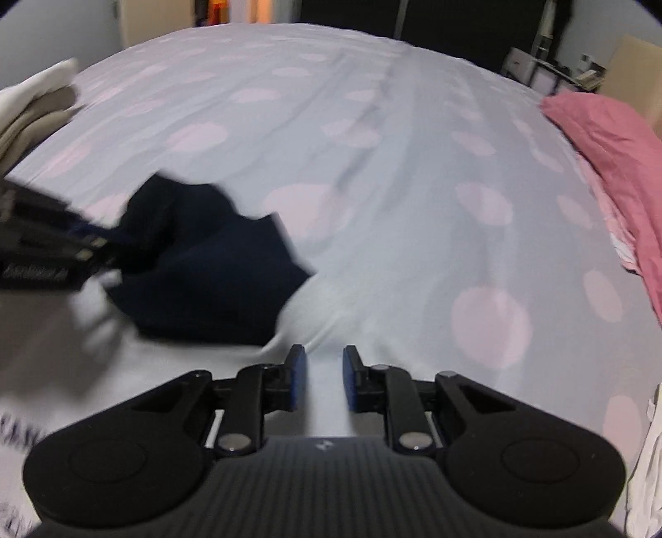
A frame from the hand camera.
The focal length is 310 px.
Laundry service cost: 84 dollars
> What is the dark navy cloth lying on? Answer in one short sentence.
It is lying on what looks like a bed with a pale patterned sheet.
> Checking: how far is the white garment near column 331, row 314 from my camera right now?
0.20 m
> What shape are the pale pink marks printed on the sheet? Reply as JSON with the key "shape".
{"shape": "round"}
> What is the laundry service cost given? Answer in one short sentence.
The laundry service cost is 84 dollars.
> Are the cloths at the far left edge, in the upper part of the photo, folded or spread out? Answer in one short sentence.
They are folded and stacked.
